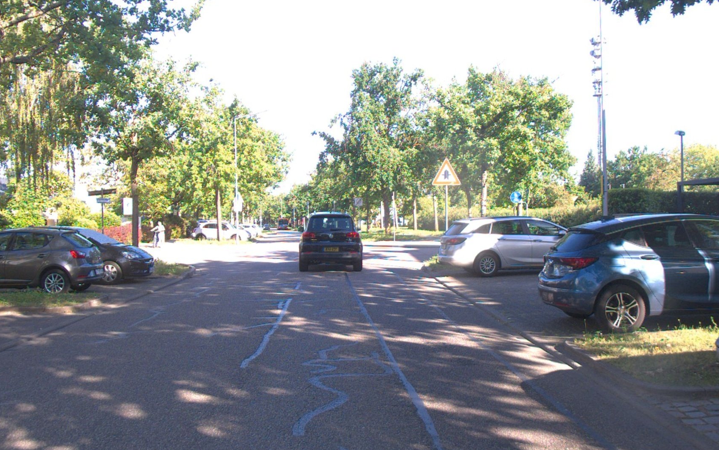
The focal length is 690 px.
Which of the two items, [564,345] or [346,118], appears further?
[346,118]

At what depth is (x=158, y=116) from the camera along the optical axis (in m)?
21.2

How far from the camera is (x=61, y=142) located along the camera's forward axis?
85.8 feet

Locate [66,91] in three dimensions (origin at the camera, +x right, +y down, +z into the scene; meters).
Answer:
(-9.99, -4.36, 23.32)

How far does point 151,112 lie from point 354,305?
13350mm

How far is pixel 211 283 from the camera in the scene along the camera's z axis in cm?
1795

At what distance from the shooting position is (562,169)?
4250 cm

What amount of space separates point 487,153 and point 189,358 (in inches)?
591

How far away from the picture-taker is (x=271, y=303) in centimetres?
1246

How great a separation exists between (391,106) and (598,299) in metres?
40.4

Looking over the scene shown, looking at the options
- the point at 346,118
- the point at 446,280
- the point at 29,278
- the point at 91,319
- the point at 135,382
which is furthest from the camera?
the point at 346,118

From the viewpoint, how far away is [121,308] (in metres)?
13.1

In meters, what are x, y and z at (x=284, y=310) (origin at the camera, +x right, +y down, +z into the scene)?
(-1.25, 1.36, 11.41)

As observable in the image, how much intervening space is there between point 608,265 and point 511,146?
1325cm

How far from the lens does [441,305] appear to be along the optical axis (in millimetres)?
12383

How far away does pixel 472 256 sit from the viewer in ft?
57.7

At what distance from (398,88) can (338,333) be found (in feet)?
140

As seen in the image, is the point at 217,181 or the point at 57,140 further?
the point at 217,181

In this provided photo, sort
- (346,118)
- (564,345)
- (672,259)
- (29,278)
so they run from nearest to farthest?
(564,345), (672,259), (29,278), (346,118)

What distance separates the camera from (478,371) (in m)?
7.05

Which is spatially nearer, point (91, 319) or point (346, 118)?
point (91, 319)

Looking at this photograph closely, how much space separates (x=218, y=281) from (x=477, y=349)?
36.4 feet

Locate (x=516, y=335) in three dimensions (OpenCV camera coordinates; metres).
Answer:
(2.13, 1.42, 9.30)
